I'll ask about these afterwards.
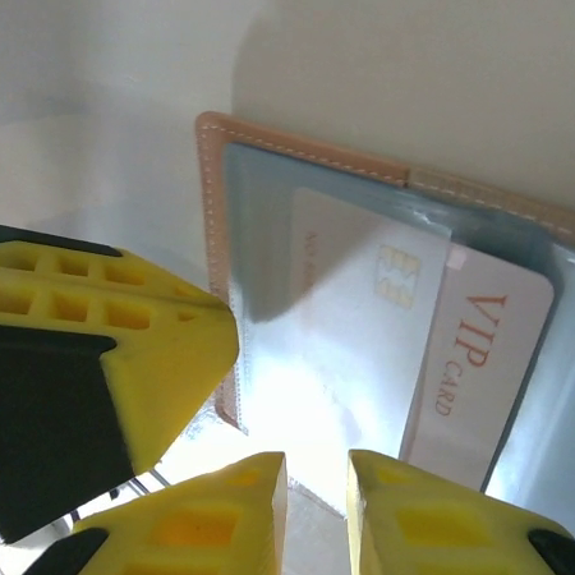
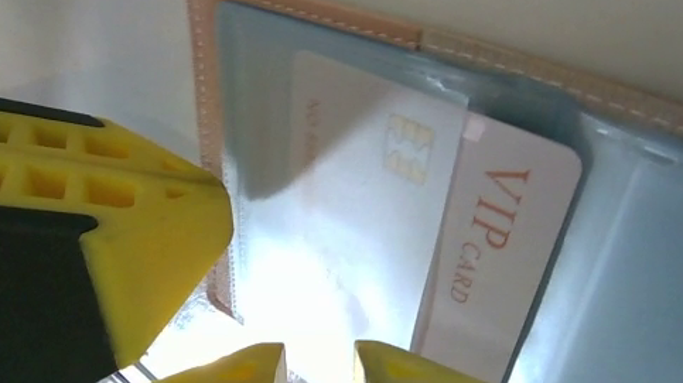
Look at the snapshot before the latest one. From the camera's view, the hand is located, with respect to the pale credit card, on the left.
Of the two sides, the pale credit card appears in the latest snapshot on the right.
